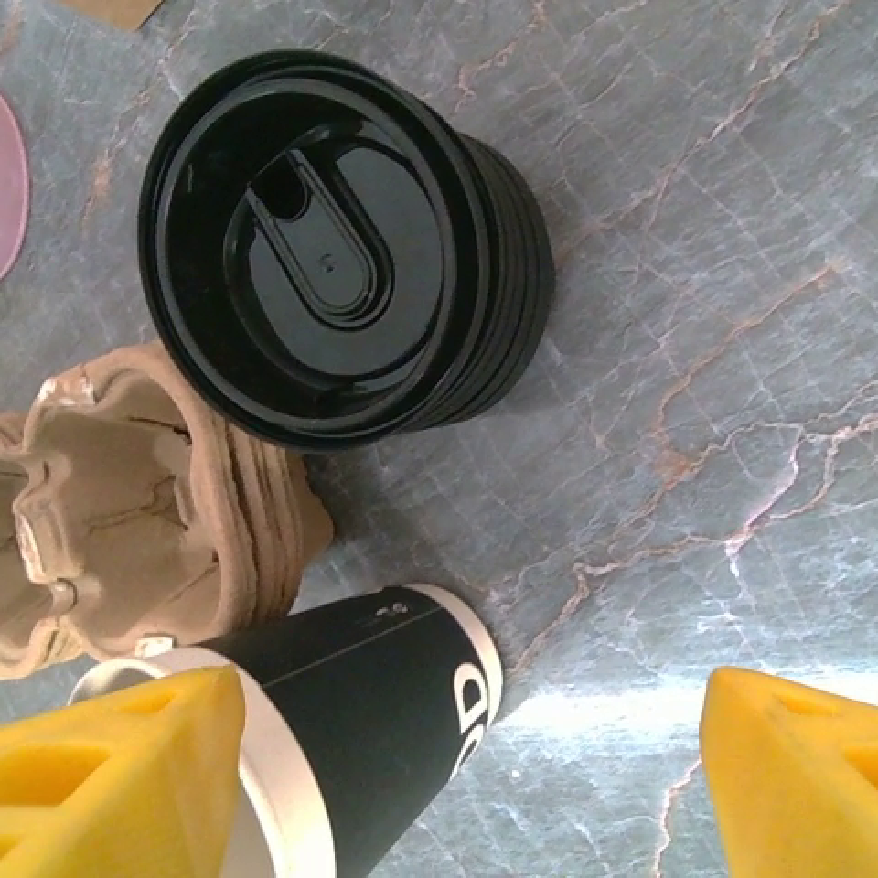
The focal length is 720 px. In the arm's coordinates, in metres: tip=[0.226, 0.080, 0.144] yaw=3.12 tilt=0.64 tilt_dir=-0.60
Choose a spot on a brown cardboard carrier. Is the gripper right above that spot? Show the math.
Brown cardboard carrier: at (79, 511)
Spot straight below the gripper: (716, 509)
Gap right in the image ≈ -0.210 m
Gap up in the image ≈ -0.013 m
Image right, in the arm's axes = (cos(yaw), sin(yaw)) = (cos(3.12), sin(3.12)) = (-1.000, 0.022)
Image up, in the arm's axes = (-sin(yaw), cos(yaw)) = (-0.022, -1.000)
Move = gap right * image right + gap up * image up = -0.210 * (-1.000, 0.022) + (-0.013) * (-0.022, -1.000) = (0.210, 0.008) m
Target = tip + move = (0.226, 0.080) + (0.210, 0.008) = (0.436, 0.088) m
Distance to move = sqrt(0.210^2 + 0.008^2) = 0.210 m
Lined up (within 0.02 m)? 0.210 >= 0.02, so no
